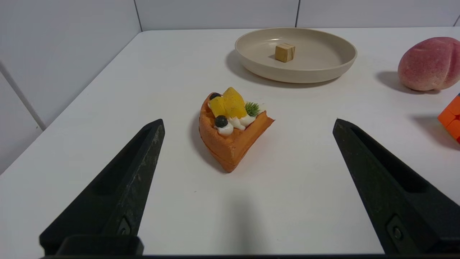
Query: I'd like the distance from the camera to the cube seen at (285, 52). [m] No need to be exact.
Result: 0.42 meters.
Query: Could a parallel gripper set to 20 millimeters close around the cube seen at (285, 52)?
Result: Nope.
